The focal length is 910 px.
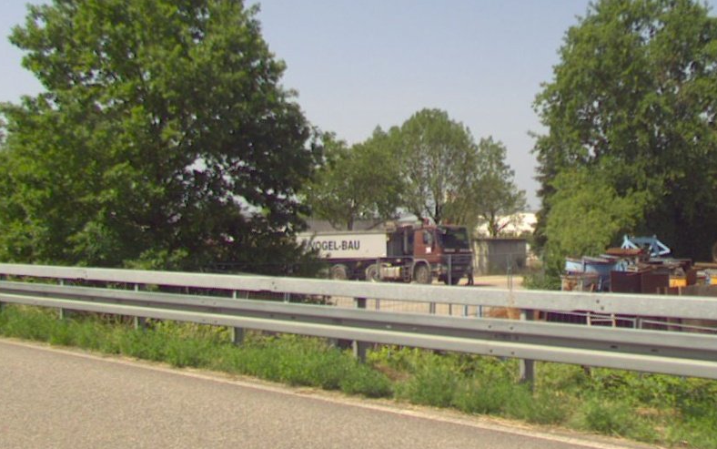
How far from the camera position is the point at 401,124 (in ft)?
220

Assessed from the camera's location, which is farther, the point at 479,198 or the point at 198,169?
the point at 479,198

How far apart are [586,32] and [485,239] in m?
28.7

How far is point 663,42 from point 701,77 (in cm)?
280

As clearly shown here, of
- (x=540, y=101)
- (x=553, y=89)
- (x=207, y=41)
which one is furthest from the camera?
(x=540, y=101)

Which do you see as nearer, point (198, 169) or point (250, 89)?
point (250, 89)

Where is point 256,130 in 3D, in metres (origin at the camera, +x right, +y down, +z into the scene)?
(-2.15, -1.94, 19.47)

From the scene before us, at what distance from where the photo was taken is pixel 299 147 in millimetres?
19073

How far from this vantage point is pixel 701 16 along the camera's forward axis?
148 ft

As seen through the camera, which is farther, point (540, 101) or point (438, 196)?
point (438, 196)

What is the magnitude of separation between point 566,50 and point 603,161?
6494 mm

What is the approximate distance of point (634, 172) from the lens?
143 feet

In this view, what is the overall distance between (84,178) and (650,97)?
32092 mm

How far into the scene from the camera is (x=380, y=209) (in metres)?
59.2

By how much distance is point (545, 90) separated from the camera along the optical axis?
4781 centimetres

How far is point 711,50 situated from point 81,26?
33414mm

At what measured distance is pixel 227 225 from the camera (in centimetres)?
2207

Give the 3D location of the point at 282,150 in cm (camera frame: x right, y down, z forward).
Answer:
(-153, -147, 1869)

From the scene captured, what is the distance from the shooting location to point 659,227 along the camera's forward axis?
44647mm

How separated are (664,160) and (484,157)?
80.7 feet

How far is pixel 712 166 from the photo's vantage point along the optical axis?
44.0 m

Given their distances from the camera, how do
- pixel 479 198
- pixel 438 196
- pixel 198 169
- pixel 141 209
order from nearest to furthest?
pixel 141 209 < pixel 198 169 < pixel 438 196 < pixel 479 198

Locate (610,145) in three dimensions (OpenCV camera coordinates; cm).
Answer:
(1264, -386, 4455)
